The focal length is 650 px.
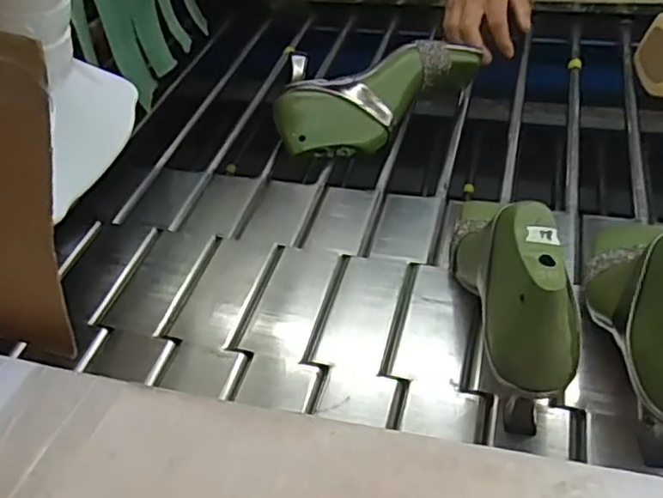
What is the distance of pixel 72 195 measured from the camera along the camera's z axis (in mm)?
464

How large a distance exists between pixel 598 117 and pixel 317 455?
873 millimetres

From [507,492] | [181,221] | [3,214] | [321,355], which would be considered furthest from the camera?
[181,221]

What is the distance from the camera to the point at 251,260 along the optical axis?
607mm

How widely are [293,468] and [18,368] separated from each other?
0.719 feet

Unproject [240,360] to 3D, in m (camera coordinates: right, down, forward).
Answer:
(-0.075, 0.091, 0.527)

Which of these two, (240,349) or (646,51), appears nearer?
(240,349)

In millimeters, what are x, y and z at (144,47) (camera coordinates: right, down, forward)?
(-207, -223, 718)

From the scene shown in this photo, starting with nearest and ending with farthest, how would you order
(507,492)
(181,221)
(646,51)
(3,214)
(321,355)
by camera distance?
(507,492)
(3,214)
(321,355)
(181,221)
(646,51)

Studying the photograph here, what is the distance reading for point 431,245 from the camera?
1.980 feet

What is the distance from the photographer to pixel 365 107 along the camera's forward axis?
693mm

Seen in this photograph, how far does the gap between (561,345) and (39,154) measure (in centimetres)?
33.8

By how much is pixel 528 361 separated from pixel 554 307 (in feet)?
0.13

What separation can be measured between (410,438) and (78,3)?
1.619 feet

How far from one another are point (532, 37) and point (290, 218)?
0.49 metres

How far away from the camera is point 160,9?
0.74m

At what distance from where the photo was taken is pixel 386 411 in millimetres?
479

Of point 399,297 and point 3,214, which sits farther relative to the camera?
point 399,297

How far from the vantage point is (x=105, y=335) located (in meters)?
0.55

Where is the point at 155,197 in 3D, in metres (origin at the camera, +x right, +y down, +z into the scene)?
(-0.192, -0.056, 0.702)

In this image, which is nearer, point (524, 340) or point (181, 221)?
point (524, 340)

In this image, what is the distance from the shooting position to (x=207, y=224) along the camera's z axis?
2.135 ft

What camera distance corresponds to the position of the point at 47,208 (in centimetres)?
41.9
